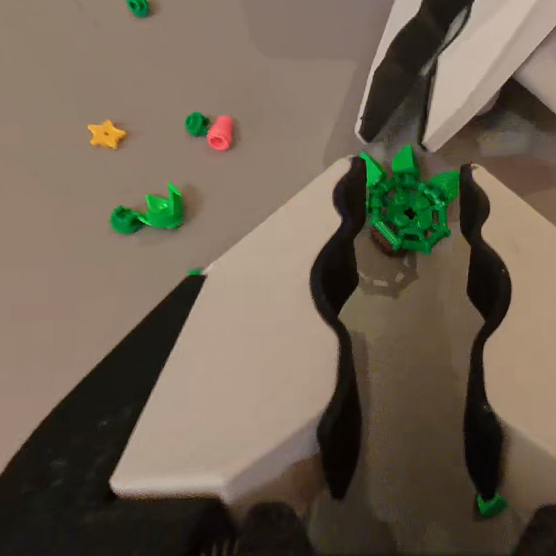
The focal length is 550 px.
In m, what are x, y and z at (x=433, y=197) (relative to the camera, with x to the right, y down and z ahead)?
(0.055, -0.028, 0.182)

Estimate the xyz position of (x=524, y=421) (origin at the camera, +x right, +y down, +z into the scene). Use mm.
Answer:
(32, 18, 67)

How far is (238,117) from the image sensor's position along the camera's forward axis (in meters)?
0.207

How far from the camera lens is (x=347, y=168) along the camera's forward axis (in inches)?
4.93

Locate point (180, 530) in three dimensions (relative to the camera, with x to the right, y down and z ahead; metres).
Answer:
(-0.009, 0.026, 0.067)

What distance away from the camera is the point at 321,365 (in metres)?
0.081

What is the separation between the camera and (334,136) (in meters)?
0.211

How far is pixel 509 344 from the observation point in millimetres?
77

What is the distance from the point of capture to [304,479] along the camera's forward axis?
0.073 meters

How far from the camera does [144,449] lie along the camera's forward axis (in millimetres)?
76

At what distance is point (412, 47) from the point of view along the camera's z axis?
0.187 meters

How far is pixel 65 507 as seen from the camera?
0.237 ft
